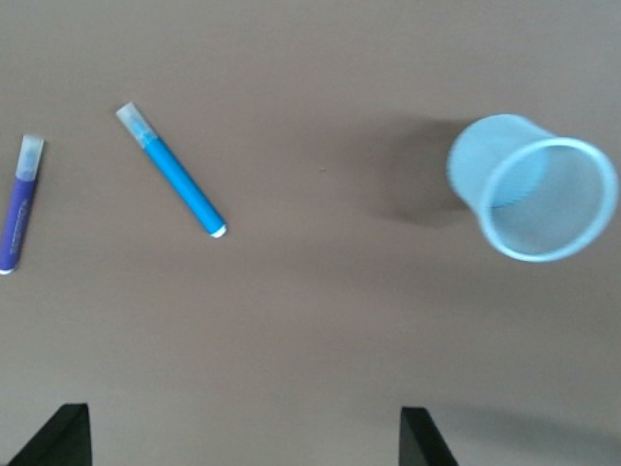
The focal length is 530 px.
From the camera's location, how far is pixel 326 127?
0.431m

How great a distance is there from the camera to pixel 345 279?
48.9cm

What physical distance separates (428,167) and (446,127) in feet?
0.119

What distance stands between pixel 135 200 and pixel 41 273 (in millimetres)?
119

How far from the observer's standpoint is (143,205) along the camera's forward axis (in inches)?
17.73

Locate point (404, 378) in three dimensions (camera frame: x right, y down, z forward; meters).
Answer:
(0.094, 0.147, 0.538)

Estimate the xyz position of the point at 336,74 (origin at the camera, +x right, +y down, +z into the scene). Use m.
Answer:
(0.020, -0.125, 0.414)

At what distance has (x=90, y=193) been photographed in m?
0.443

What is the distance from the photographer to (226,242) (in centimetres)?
46.8

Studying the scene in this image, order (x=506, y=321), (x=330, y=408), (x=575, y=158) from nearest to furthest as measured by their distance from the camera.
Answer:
(x=575, y=158) → (x=506, y=321) → (x=330, y=408)

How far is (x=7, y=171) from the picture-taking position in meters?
0.432

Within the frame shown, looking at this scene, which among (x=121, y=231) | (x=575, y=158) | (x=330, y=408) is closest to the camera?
(x=575, y=158)

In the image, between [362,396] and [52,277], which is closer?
[52,277]

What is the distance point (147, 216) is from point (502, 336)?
356mm

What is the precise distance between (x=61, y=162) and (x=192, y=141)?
0.113 metres

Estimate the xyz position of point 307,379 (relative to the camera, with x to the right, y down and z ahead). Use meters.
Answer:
(-0.003, 0.148, 0.534)

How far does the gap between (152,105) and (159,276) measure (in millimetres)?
156

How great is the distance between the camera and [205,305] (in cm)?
49.3

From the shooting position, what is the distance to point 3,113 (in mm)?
412

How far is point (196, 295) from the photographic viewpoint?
489 mm

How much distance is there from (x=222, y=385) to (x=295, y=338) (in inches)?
3.67

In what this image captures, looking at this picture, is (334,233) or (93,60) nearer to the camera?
(93,60)

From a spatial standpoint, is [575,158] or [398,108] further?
[398,108]
